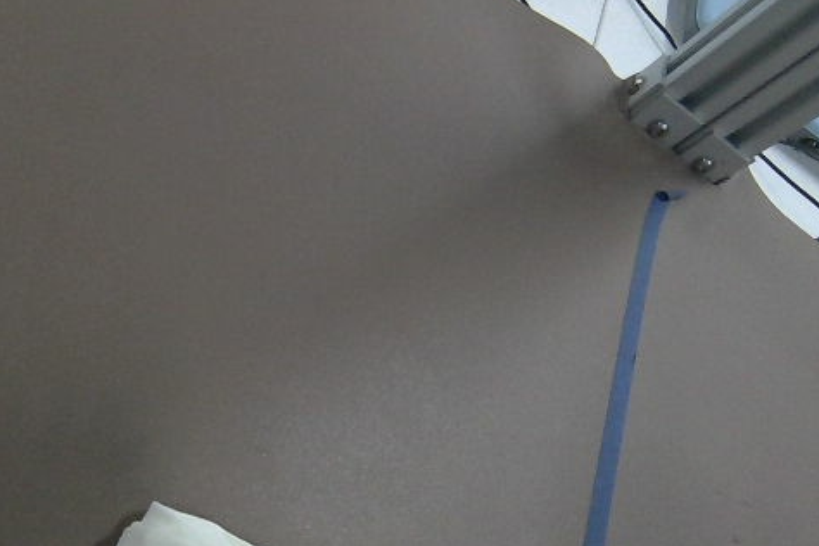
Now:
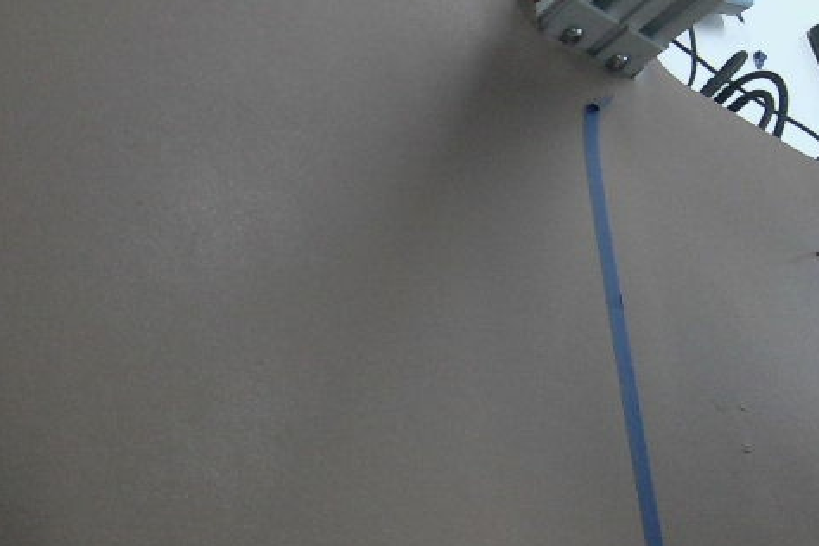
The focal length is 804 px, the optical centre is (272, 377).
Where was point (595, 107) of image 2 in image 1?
[665, 196]
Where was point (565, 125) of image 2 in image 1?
[629, 202]
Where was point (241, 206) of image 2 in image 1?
[281, 158]
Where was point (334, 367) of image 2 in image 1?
[316, 299]
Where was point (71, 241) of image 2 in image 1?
[130, 133]
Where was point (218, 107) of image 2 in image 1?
[291, 85]
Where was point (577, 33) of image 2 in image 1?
[663, 128]
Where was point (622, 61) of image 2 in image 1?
[707, 164]
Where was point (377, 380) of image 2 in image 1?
[352, 324]
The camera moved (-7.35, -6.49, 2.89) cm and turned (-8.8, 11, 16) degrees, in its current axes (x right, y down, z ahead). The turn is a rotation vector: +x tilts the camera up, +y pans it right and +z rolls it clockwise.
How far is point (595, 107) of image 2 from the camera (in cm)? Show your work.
Match in image 1: (665, 196)
Lens distortion: small
Without the rotation = (665, 196) rotated by (8.8, -11, -16) degrees = (426, -3)
Shift in x = 426 - 595 = -169 px
Pixels from centre = 426 - 272 = 154 px
Depth = (focal length * move right - pixels from centre * move ahead) / shift = (804 * (-7.35) - 154 * 2.89) / (-169) = (-5909.4 - 445.06) / (-169) = -6354.46 / (-169) = 37.6 cm
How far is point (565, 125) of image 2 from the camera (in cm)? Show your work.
Match in image 1: (629, 202)
Lens distortion: small
Without the rotation = (629, 202) rotated by (8.8, -11, -16) degrees = (395, 11)
Shift in x = 395 - 565 = -170 px
Pixels from centre = 395 - 272 = 123 px
Depth = (focal length * move right - pixels from centre * move ahead) / shift = (804 * (-7.35) - 123 * 2.89) / (-170) = (-5909.4 - 355.47) / (-170) = -6264.87 / (-170) = 36.9 cm
